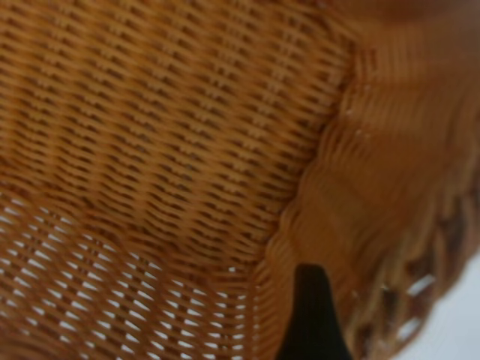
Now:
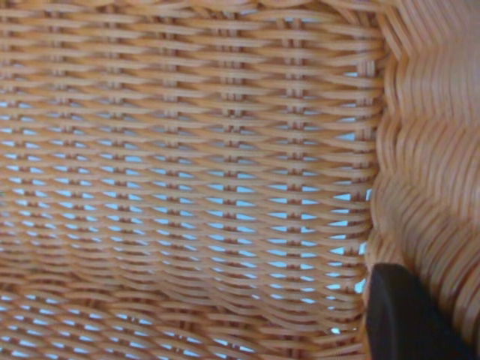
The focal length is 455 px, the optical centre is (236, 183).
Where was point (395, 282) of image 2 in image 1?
on the gripper
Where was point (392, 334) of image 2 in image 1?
on the gripper
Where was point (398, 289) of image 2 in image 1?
on the gripper
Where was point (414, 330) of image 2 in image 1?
on the gripper
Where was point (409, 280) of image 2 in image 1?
on the gripper
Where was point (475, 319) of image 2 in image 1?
on the gripper
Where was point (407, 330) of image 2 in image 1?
on the gripper
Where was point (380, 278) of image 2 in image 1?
on the gripper
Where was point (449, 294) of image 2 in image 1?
on the gripper
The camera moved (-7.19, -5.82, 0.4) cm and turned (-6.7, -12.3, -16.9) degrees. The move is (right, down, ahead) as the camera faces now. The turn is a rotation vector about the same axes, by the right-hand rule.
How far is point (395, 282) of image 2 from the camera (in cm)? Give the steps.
Same point in image 1: it moves with the camera, so can't triangulate
Estimated depth ≈ 11.1 cm
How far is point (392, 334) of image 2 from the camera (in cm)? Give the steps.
Same point in image 1: it moves with the camera, so can't triangulate
Estimated depth ≈ 9.2 cm
